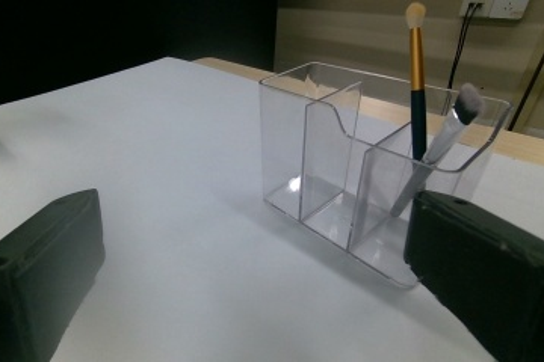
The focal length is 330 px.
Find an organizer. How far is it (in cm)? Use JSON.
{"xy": [339, 165], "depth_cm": 19.2}
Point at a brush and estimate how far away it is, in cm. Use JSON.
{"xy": [469, 104], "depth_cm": 10.9}
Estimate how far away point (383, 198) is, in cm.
17.7
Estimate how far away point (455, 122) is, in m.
0.120
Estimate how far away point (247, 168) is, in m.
0.317
